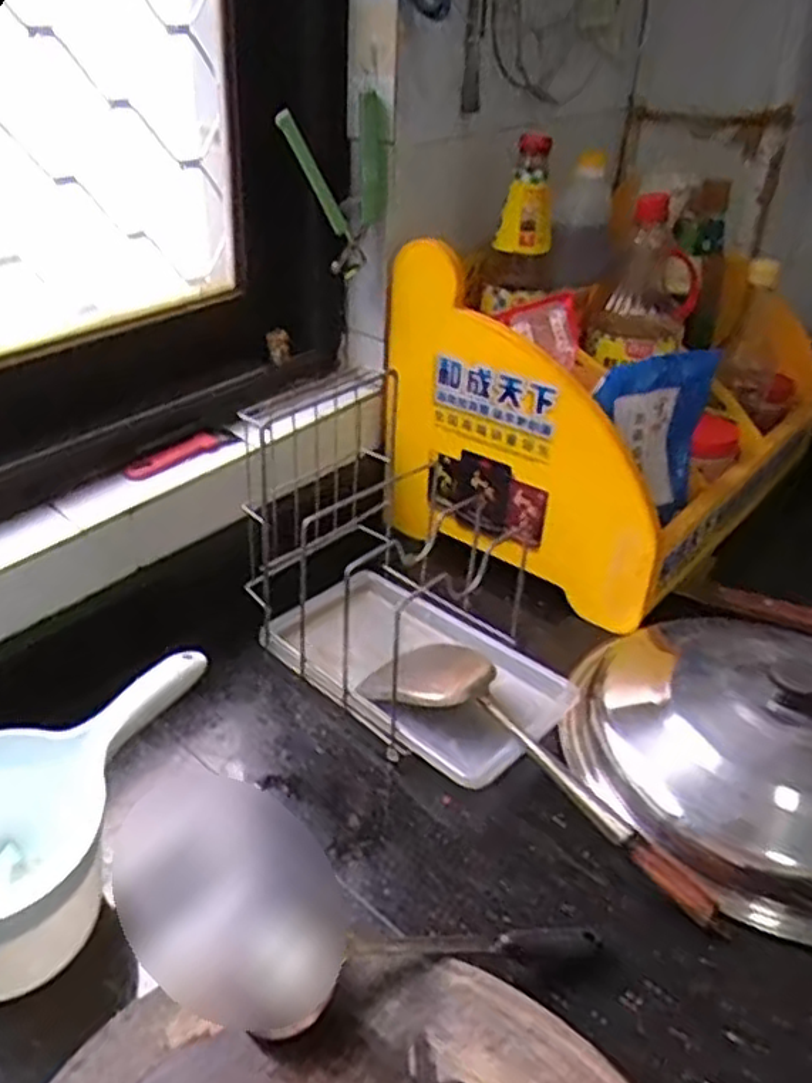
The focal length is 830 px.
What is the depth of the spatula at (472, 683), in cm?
66.0
